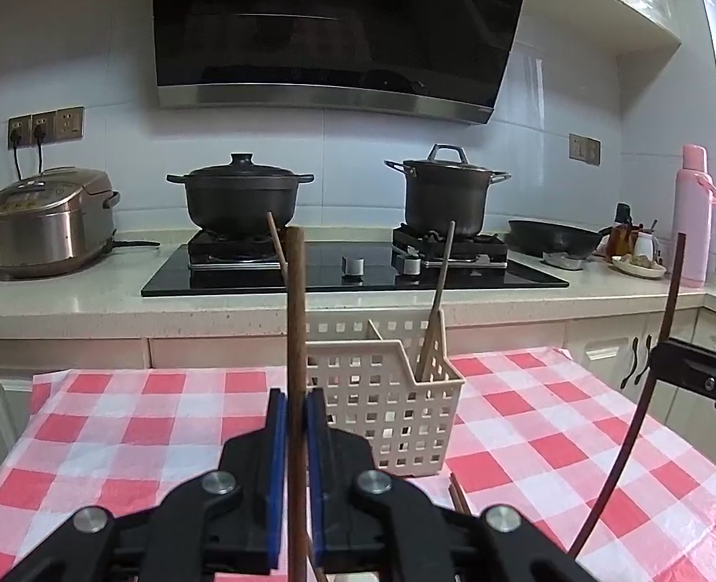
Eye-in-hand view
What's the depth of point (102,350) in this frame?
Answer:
That's 51.4 centimeters.
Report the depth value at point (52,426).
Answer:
37.1 centimeters or so.
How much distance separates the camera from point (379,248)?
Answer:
Roughly 100.8 centimeters from the viewpoint.
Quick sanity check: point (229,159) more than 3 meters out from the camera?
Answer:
No
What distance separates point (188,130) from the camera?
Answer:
It's about 98.1 centimeters away.
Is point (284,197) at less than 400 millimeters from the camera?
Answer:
No
